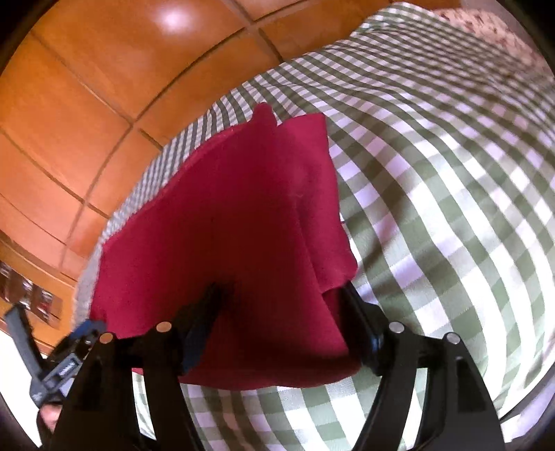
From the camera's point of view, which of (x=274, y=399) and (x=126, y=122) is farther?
(x=126, y=122)

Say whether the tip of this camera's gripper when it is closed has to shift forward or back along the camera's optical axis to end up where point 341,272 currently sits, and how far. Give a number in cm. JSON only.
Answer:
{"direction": "back", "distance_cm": 2.5}

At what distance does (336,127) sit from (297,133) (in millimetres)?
49

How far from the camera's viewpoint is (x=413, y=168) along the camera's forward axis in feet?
0.37

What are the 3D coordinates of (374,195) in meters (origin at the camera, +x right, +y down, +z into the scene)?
(0.063, -0.024, 0.126)

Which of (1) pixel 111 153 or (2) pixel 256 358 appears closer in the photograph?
(2) pixel 256 358

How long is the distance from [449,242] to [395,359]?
7.0 cm

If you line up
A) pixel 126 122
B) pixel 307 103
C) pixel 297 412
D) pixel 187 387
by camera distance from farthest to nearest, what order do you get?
1. pixel 126 122
2. pixel 307 103
3. pixel 187 387
4. pixel 297 412

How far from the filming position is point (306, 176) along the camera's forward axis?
13.4cm

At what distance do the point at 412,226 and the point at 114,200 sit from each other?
32.42 inches

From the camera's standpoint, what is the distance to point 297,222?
0.11m

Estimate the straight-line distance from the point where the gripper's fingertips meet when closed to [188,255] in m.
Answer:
0.08

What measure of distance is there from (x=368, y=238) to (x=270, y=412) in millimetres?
125

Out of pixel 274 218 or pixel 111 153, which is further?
pixel 111 153

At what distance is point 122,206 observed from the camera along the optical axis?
54.3cm

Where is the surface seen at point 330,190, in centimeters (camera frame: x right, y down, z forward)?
(3.4, -2.6, 12.9)

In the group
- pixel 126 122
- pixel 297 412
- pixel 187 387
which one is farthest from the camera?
pixel 126 122

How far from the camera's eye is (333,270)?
0.10 meters

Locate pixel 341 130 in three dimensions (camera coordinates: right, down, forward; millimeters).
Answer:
(61, -94, 176)

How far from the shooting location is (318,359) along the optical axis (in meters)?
0.08

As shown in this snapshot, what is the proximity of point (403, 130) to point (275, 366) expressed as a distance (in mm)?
179

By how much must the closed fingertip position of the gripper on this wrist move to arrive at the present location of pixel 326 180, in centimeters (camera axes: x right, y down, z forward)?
(3.1, -7.0, 0.4)

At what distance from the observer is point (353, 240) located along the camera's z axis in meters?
0.12

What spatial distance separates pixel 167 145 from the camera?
19.17 inches

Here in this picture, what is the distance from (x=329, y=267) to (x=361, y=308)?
1.07 inches

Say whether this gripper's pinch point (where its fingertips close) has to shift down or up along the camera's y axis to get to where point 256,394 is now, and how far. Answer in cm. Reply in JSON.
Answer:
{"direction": "down", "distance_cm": 6.8}

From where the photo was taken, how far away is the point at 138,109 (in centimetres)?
41.0
